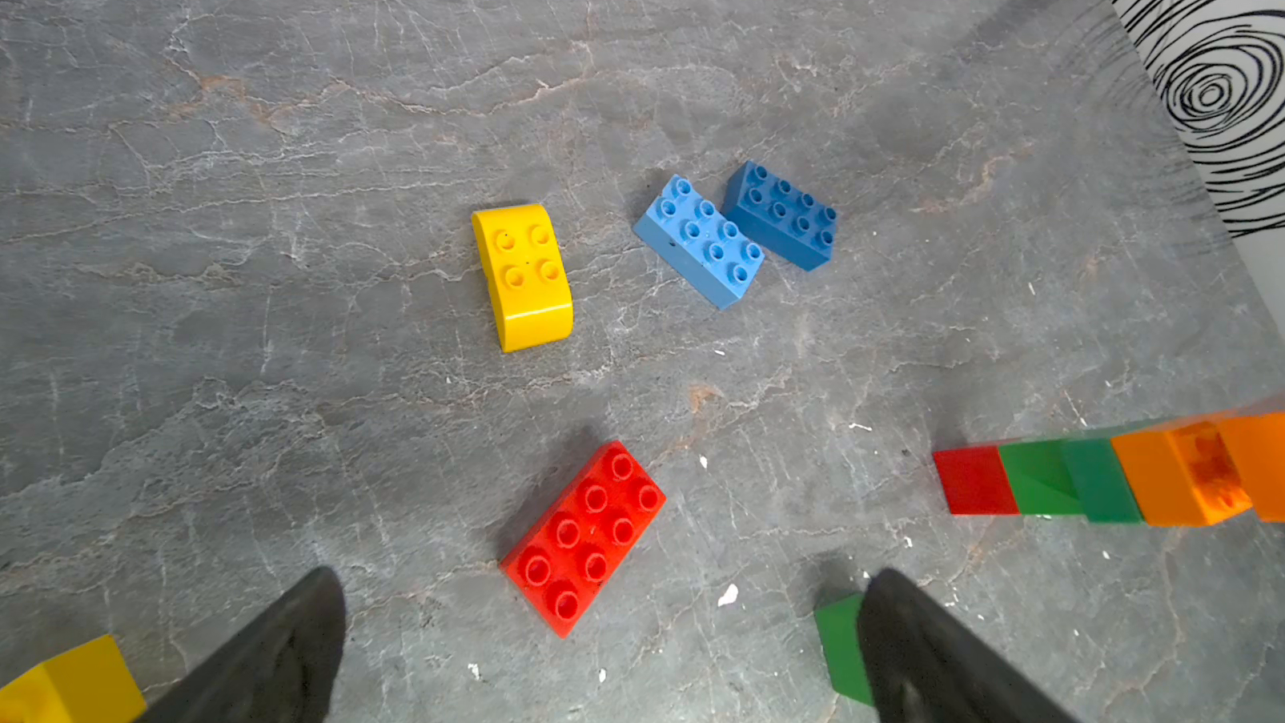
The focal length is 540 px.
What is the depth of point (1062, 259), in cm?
41.5
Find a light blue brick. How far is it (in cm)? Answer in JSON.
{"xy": [700, 241], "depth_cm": 27.5}
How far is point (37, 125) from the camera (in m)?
0.20
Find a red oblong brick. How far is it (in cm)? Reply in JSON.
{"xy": [584, 537], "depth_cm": 20.8}
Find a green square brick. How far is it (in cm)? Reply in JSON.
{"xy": [837, 645], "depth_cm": 23.9}
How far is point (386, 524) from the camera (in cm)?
20.2
